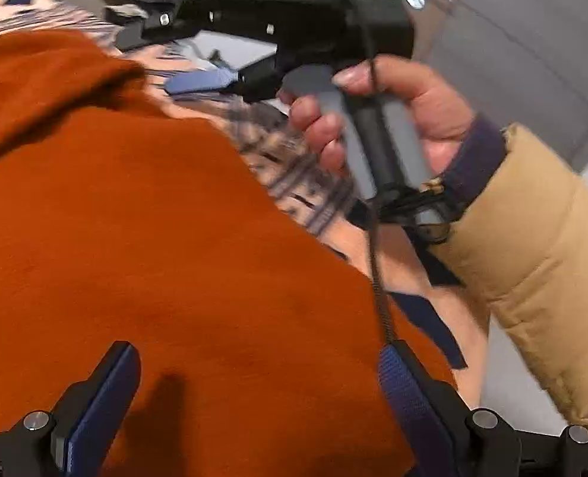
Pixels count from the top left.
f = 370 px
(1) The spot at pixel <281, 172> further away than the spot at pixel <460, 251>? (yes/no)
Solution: yes
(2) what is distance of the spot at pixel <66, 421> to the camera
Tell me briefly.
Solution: 62 millimeters or so.
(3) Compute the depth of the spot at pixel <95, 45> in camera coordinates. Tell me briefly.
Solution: 236 millimeters from the camera.
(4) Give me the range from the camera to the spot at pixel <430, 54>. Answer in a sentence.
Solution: It's about 1033 millimeters away.
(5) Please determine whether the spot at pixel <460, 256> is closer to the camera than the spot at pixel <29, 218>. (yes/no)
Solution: no
